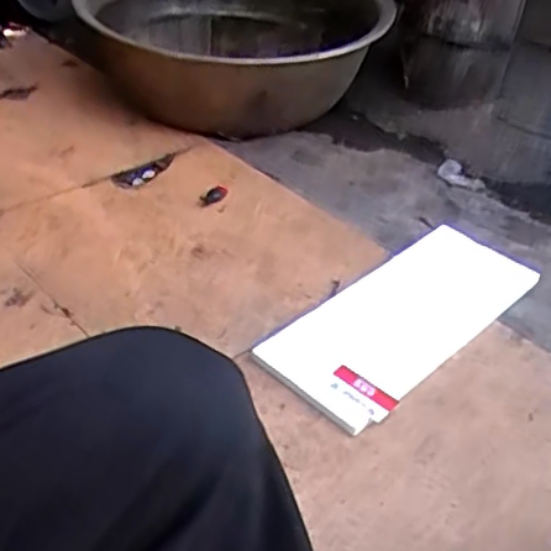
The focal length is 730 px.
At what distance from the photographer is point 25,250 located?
1.12 metres

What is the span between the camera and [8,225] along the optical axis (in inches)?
45.74

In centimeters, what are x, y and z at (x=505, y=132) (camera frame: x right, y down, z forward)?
(49.1, -30.6, 158.8)

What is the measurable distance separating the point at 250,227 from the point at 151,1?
31.65 inches

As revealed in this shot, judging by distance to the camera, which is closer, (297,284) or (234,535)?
(234,535)

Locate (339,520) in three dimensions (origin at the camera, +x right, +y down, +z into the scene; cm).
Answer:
(6.8, 26.3, 79.5)

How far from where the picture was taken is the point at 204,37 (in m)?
1.78

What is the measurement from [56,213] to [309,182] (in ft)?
1.64

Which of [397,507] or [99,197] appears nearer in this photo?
[397,507]

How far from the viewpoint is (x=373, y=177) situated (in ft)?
4.88

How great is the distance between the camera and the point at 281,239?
4.045 feet

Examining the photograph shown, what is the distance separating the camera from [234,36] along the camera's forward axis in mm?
2006

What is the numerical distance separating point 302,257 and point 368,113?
64.3cm

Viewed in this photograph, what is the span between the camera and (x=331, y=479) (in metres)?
0.84

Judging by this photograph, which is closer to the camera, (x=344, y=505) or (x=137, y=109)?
(x=344, y=505)

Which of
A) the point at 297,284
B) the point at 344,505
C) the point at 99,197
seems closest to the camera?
the point at 344,505

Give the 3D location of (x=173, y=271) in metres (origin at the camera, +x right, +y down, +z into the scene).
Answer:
(-0.168, -0.007, 1.186)

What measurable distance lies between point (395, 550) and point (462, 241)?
0.60 meters

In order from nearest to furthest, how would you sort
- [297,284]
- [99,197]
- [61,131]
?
[297,284] → [99,197] → [61,131]

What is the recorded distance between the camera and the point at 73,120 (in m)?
1.52

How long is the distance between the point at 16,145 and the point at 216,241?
512 millimetres

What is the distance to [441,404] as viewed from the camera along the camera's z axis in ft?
3.14

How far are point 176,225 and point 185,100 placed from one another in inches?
16.35
